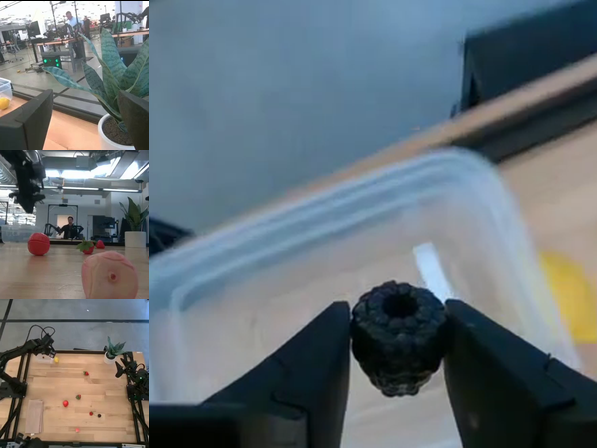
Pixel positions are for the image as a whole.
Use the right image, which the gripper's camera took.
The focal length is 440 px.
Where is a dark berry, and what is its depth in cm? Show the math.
Position in the image: (398, 337)
Edge pixels: (393, 396), (402, 282)
Span in pixels = sqrt((402 - 393)^2 + (396 - 282)^2) = 114 px
True span: about 2.6 cm
Distance from the camera = focal length * true span / span in pixels = 440 * 2.6 / 114 = 10.0 cm
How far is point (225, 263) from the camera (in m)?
0.227
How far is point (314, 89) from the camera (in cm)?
121.1
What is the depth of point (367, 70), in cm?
119.3
